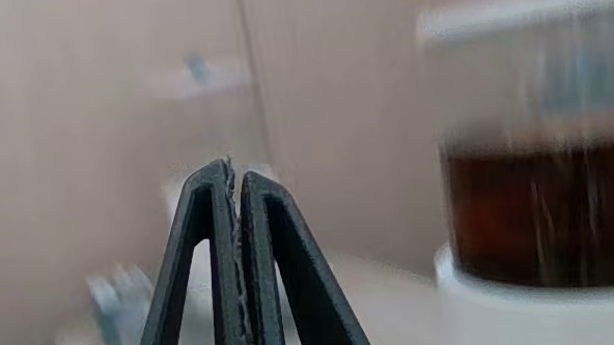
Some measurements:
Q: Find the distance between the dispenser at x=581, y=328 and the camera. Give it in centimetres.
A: 49.6 centimetres
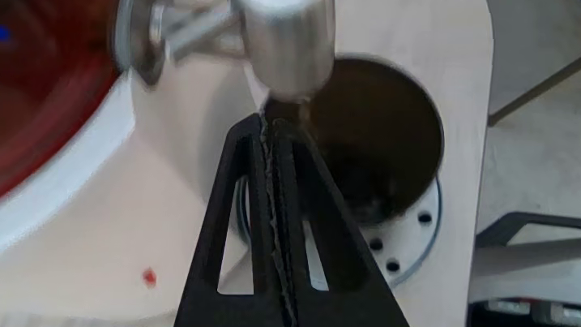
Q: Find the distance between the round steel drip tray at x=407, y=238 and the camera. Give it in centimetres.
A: 32.1 centimetres
